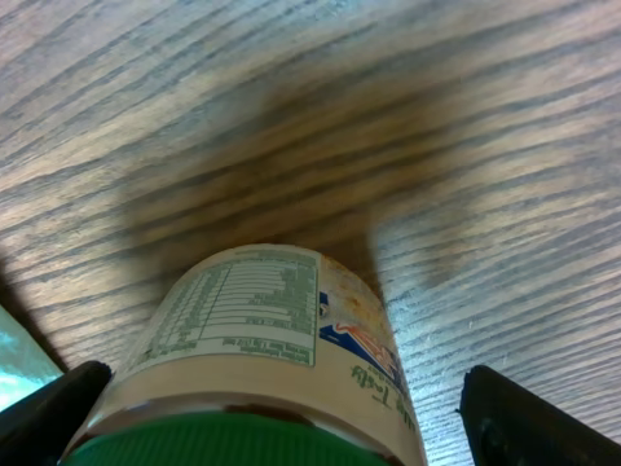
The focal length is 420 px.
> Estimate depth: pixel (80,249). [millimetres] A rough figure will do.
116
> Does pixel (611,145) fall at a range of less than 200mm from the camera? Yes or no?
Yes
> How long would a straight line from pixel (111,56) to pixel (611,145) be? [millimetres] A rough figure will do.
121
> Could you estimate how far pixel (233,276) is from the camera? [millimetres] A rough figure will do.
96
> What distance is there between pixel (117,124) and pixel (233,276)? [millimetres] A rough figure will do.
49
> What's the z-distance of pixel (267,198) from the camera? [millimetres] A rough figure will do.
109
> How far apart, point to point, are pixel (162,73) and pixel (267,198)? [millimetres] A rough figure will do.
40
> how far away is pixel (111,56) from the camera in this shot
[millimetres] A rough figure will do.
97
